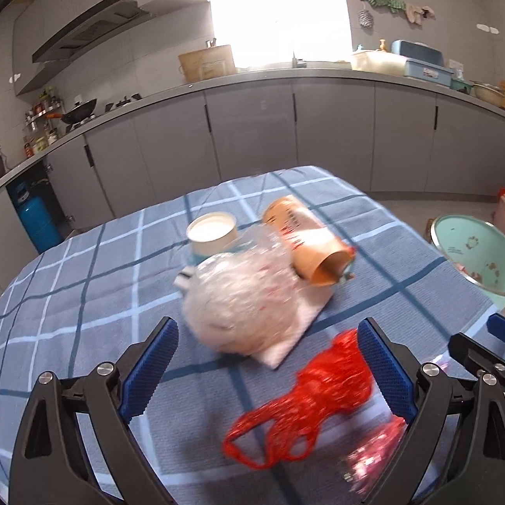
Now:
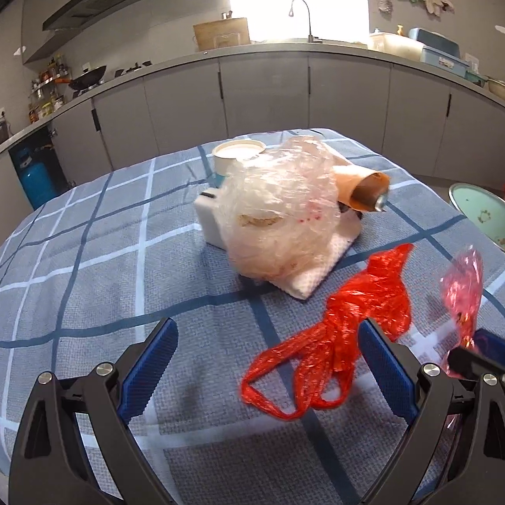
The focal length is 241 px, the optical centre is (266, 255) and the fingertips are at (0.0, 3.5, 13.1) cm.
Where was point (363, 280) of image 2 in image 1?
[326, 361]
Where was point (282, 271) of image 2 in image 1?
[252, 348]
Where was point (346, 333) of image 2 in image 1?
[311, 404]
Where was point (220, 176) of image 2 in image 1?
[195, 256]
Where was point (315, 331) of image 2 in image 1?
[285, 401]
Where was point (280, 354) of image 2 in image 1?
[256, 419]
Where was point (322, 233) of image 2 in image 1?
[284, 318]
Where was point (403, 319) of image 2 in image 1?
[362, 391]
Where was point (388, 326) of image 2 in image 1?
[348, 400]
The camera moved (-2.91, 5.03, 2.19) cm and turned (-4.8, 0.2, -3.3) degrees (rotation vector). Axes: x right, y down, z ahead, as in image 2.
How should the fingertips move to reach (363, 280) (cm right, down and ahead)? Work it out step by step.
In image 1: (326, 361)
Lens distortion: too large to triangulate
Depth ≈ 15.4 cm
Right of the camera ≈ 6.5 cm
Down from the camera ≈ 1.8 cm
From the fingertips = (right, down, depth) - fingertips = (6.5, 1.8, 15.4) - (0.0, 3.5, 13.1) = (6.5, -1.7, 2.3) cm
Between the fingers? no
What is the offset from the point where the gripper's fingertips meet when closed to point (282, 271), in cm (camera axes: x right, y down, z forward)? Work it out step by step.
In image 1: (252, 348)
Lens distortion: too large to triangulate
Depth ≈ 17.8 cm
Right of the camera = (x - centre x) * depth / focal length = (282 - 266) * 17.8 / 241 = 1.2 cm
Down from the camera = (y - centre y) * depth / focal length = (271 - 255) * 17.8 / 241 = 1.2 cm
From the fingertips = (right, down, depth) - fingertips = (1.2, 1.2, 17.8) - (0.0, 3.5, 13.1) = (1.2, -2.3, 4.7) cm
Between the fingers? no
